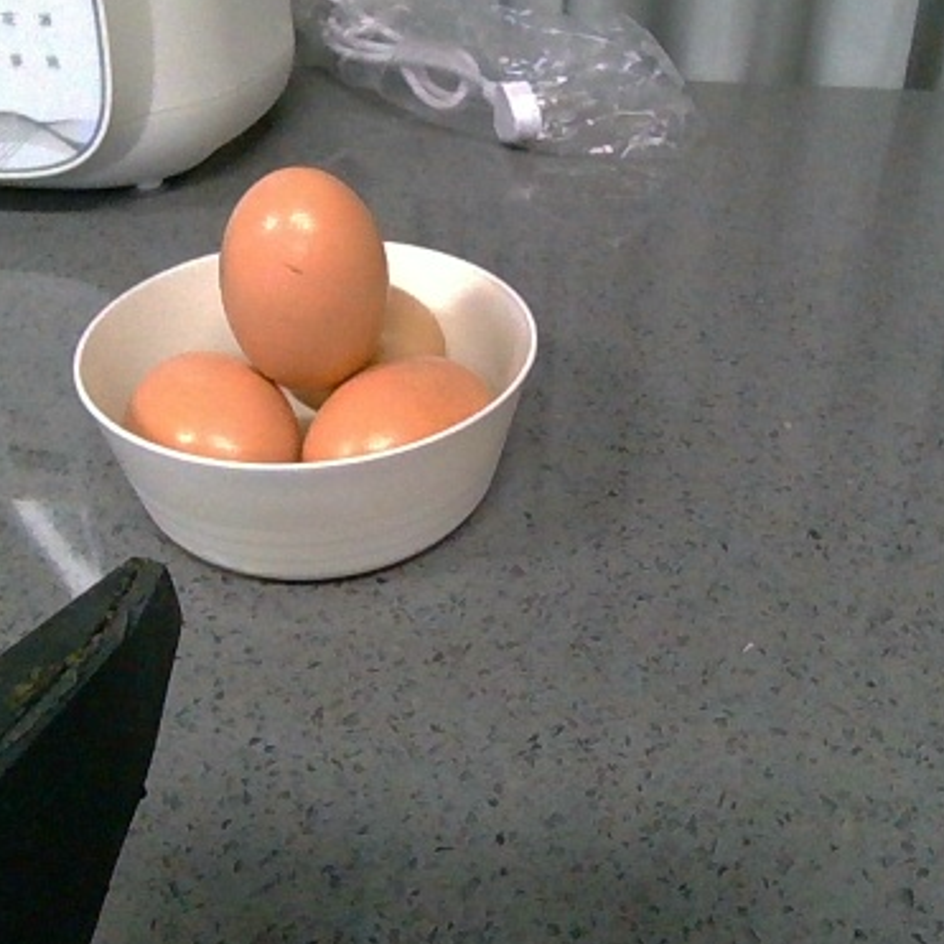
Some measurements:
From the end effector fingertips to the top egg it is 15.8 cm.
